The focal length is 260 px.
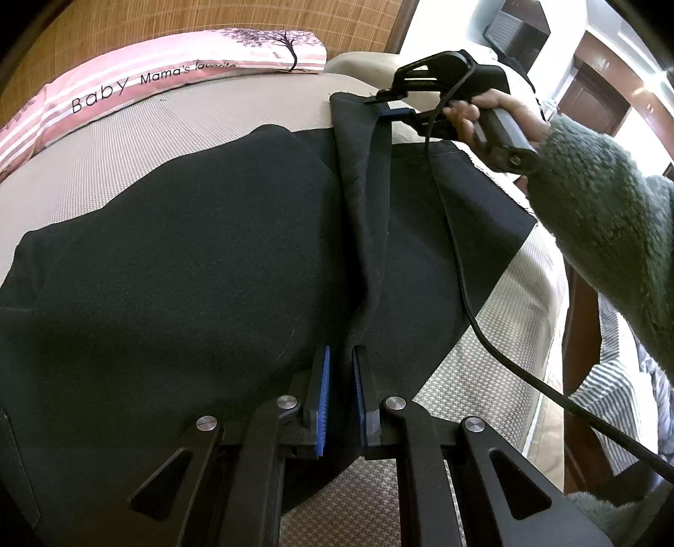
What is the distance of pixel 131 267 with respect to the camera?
10.9 centimetres

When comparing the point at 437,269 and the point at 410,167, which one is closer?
the point at 437,269

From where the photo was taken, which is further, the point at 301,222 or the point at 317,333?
the point at 301,222

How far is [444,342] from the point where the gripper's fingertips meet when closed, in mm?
67

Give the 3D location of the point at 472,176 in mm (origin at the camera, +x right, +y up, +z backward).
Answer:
(178, 142, -288)

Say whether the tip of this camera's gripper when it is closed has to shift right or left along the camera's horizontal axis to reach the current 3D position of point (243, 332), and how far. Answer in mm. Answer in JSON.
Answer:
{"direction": "left", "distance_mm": 45}

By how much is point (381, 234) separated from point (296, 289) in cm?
7.3

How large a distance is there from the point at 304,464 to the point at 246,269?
0.101 meters

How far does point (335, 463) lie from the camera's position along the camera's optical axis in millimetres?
95

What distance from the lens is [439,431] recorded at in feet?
0.214

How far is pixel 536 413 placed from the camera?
130 mm

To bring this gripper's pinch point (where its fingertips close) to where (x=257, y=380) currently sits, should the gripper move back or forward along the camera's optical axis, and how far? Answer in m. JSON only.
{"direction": "back", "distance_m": 0.021}

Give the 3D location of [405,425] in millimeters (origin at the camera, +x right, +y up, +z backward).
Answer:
(19, -40, -64)

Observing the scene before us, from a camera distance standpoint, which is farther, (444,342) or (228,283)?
(444,342)

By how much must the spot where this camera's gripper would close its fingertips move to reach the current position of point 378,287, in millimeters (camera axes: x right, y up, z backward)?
(23, 33, -16)

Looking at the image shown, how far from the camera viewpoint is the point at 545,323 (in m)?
0.183

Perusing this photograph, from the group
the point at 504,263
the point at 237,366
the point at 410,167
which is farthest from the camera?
the point at 410,167

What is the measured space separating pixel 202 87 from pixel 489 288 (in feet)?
1.526

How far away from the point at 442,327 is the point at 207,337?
13.4 cm

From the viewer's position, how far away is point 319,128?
26.1 cm

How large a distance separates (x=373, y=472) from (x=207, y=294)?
12.0 centimetres

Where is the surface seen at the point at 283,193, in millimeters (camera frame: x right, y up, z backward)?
(-37, 62, -166)

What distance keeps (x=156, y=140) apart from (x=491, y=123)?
32.1cm

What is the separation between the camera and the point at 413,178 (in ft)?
0.787

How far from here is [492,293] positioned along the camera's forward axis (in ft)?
0.595

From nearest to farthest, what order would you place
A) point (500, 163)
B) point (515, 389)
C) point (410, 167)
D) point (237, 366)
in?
point (237, 366) < point (515, 389) < point (500, 163) < point (410, 167)

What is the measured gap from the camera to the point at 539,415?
0.426ft
